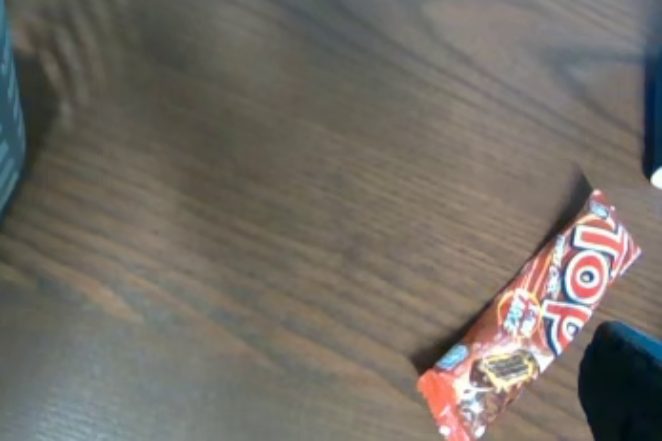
the orange-edged packet seen at (533, 319) L/R of the fingertips ... right
fingers to the orange-edged packet seen at (533, 319) forward along the tool axis ... 19.7cm
